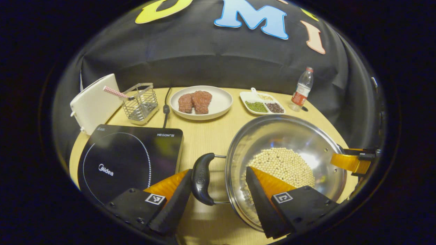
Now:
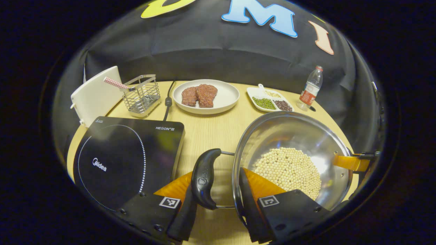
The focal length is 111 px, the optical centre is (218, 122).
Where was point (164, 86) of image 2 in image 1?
[161, 92]
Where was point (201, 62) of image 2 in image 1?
[195, 69]
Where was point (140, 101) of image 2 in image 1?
[140, 109]
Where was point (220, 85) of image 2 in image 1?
[214, 91]
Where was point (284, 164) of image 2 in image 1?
[276, 163]
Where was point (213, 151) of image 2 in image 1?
[208, 155]
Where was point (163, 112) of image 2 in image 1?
[161, 120]
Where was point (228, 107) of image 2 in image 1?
[222, 112]
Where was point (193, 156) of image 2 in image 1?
[192, 160]
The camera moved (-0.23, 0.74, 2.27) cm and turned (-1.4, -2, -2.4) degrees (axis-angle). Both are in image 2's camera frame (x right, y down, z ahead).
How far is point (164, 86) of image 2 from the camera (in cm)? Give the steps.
Same point in image 1: (161, 92)
Lens distortion: too large to triangulate
Estimated depth ~ 42.2 cm
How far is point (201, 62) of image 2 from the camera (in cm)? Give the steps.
Same point in image 1: (195, 69)
Lens distortion: too large to triangulate
Estimated depth ~ 40.8 cm
